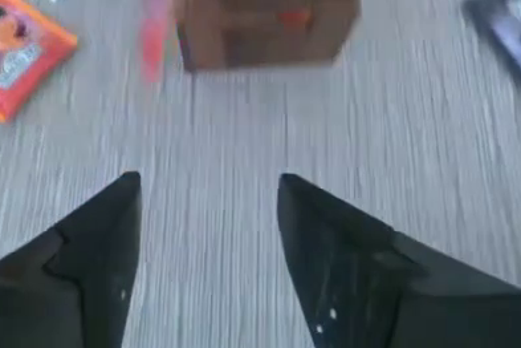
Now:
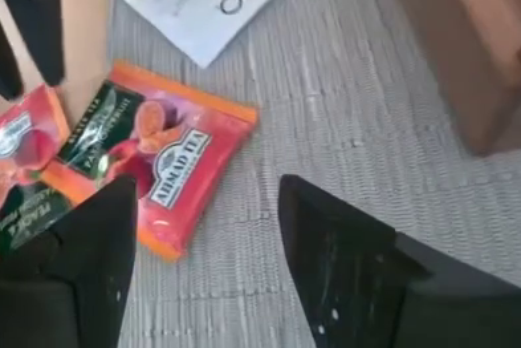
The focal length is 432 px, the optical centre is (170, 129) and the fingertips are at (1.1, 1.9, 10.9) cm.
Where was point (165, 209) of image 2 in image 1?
[2, 90]
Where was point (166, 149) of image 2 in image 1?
[12, 51]
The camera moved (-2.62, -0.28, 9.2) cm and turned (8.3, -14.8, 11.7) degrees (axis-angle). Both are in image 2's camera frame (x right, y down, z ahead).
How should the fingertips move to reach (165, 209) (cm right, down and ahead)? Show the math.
In image 1: (2, 90)
Lens distortion: small
Without the rotation = (2, 90) rotated by (-8.3, 14.8, -11.7) degrees = (123, 175)
Disparity in x = 123 - 165 = -42 px
Pixels from centre = 123 - 170 = -47 px
Depth = (focal length * move right - pixels from centre * move ahead) / disparity = (432 * (-2.62) - (-47) * 9.2) / (-42) = (-1131.84 - (-432.4)) / (-42) = -699.44 / (-42) = 16.7 cm
Right of the camera = (x - centre x) * depth / focal length = (165 - 170) * 16.7 / 432 = -0.2 cm
Down from the camera = (y - centre y) * depth / focal length = (209 - 129) * 16.7 / 432 = 3.1 cm
From the fingertips = (right, down, depth) - fingertips = (-0.2, 3.1, 16.7) - (1.1, 1.9, 10.9) = (-1.3, 1.2, 5.8) cm
Between the fingers? no
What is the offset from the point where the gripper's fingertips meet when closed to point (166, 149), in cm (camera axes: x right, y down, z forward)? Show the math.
In image 1: (12, 51)
Lens distortion: small
Without the rotation = (12, 51) rotated by (-8.3, 14.8, -11.7) degrees = (125, 137)
Disparity in x = 125 - 166 = -41 px
Pixels from centre = 125 - 170 = -45 px
Depth = (focal length * move right - pixels from centre * move ahead) / disparity = (432 * (-2.62) - (-45) * 9.2) / (-41) = (-1131.84 - (-414)) / (-41) = -717.84 / (-41) = 17.5 cm
Right of the camera = (x - centre x) * depth / focal length = (166 - 170) * 17.5 / 432 = -0.2 cm
Down from the camera = (y - centre y) * depth / focal length = (149 - 129) * 17.5 / 432 = 0.8 cm
From the fingertips = (right, down, depth) - fingertips = (-0.2, 0.8, 17.5) - (1.1, 1.9, 10.9) = (-1.3, -1.1, 6.6) cm
Between the fingers? no
